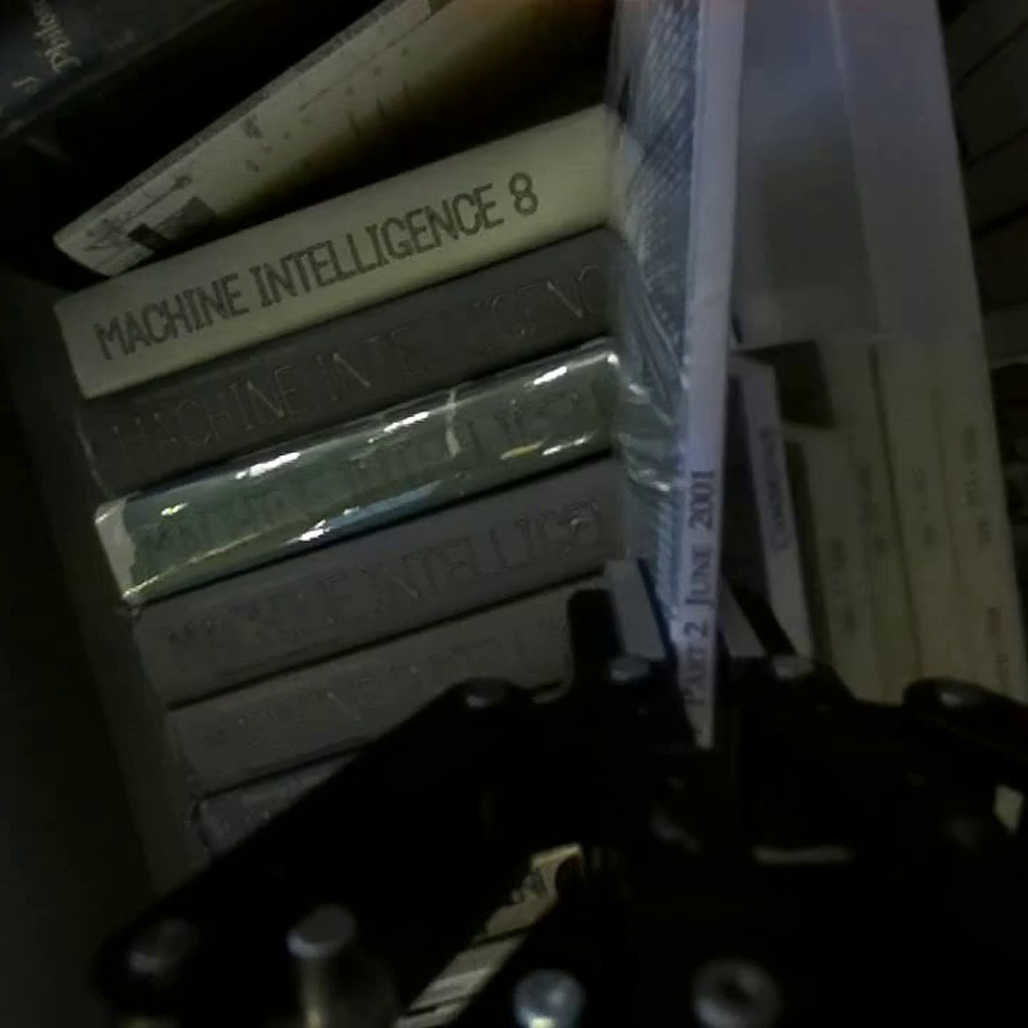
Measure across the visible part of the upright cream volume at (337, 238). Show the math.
True size ≈ 4.1 cm
Edge pixels: (325, 202), (361, 307)
Size in pixels = √((361 - 325)² + (307 - 202)²) = 111 px
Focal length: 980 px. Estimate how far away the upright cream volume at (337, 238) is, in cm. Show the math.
Distance = focal length × true size / size in pixels = 980 × 4.1 / 111 = 36.2 cm
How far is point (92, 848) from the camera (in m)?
0.52
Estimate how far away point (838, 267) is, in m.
0.25
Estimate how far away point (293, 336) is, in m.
0.37
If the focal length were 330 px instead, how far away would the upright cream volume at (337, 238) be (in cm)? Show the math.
Distance = focal length × true size / size in pixels = 330 × 4.1 / 111 = 12.2 cm
